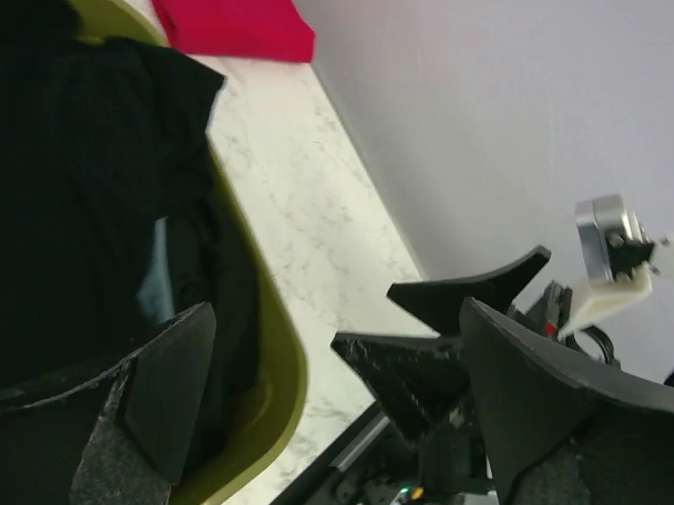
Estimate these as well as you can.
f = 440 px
Q1. Give me the depth of the spot at pixel column 84, row 453. Give it in m. Just the number.
A1. 0.074

Q2. Give the 3D distance separating the spot at pixel column 84, row 453 and the spot at pixel column 269, row 220. Give it in m. Just the number.
A2. 0.500

Q3. Depth of the spot at pixel column 337, row 98 from the viewer? Give it in m. Just the number.
A3. 0.750

